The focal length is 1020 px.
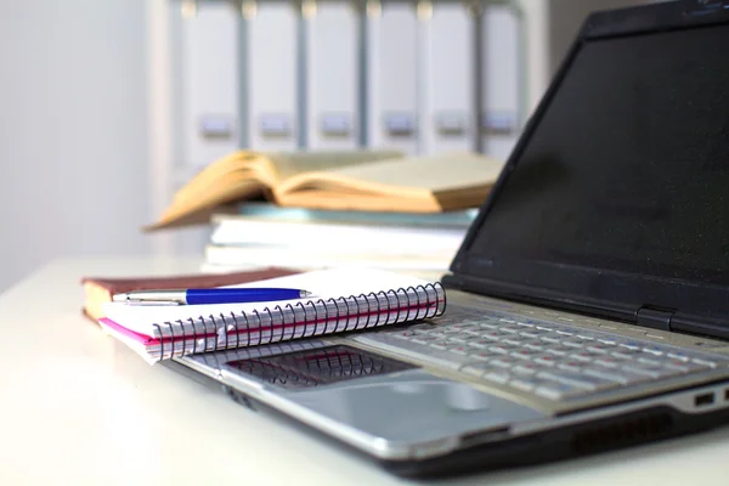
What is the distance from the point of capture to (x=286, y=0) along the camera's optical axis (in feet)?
7.15

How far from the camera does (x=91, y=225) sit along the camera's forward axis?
2.60 metres

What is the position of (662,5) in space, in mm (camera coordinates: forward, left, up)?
(649, -190, 151)

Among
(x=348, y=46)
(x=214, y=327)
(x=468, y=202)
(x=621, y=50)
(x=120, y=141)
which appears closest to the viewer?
(x=214, y=327)

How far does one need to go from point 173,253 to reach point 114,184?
393 mm

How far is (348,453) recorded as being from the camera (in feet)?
1.22

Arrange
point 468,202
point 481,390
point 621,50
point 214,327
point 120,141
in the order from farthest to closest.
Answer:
point 120,141 > point 468,202 > point 621,50 > point 214,327 > point 481,390

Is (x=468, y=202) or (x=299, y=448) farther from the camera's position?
(x=468, y=202)

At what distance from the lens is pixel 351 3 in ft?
7.11

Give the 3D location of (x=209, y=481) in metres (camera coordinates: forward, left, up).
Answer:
(0.36, 0.05, -0.08)

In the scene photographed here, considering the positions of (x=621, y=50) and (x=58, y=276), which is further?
(x=58, y=276)

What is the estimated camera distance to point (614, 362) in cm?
41

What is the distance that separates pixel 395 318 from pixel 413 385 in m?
0.14

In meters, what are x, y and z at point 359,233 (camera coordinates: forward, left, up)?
(0.95, 0.01, 0.01)

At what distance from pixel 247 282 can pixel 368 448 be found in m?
0.37

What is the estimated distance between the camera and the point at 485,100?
2.18m

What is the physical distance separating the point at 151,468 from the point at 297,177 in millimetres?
655

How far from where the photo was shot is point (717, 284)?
0.51m

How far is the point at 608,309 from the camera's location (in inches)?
21.9

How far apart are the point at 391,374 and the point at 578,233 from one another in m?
0.24

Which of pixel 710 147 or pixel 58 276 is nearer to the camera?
pixel 710 147

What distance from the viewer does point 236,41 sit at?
211 centimetres

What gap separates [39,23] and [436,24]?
3.49ft
